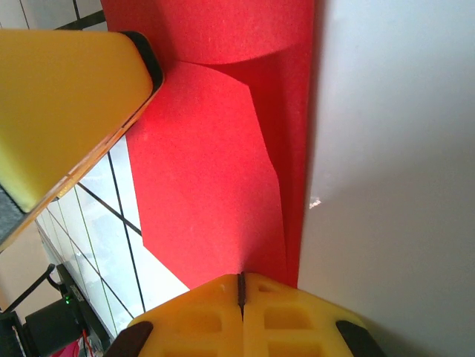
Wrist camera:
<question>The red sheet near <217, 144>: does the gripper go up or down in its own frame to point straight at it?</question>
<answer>Up.</answer>
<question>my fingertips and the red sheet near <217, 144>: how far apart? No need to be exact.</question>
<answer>~46 mm.</answer>
